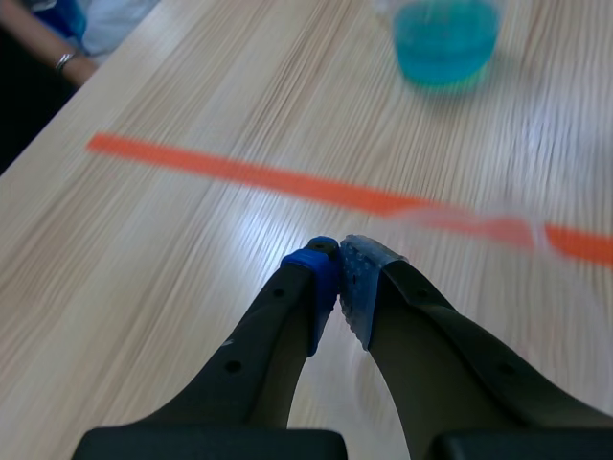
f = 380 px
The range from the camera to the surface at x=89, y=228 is 288 mm.
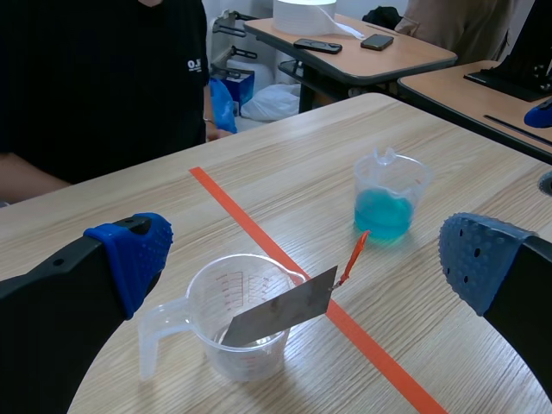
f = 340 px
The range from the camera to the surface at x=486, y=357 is 336 mm.
